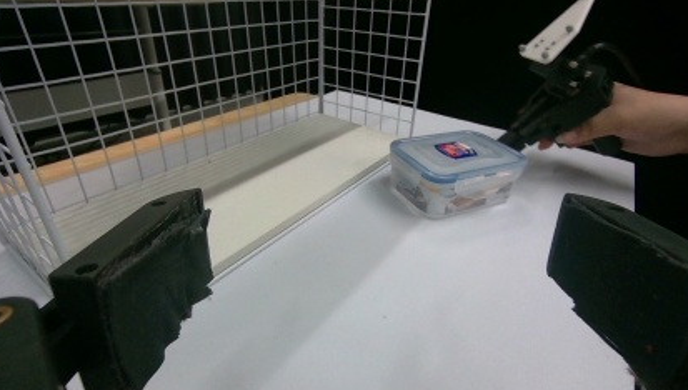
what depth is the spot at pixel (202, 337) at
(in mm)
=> Roughly 226 millimetres from the viewpoint.
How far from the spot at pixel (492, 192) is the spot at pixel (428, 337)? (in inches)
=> Looks like 7 inches.
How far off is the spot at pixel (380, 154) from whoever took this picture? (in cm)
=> Roughly 44 centimetres.
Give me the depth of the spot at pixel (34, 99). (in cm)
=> Roughly 37 centimetres.
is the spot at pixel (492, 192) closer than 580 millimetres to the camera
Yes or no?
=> yes
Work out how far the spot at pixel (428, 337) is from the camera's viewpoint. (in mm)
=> 235 millimetres.
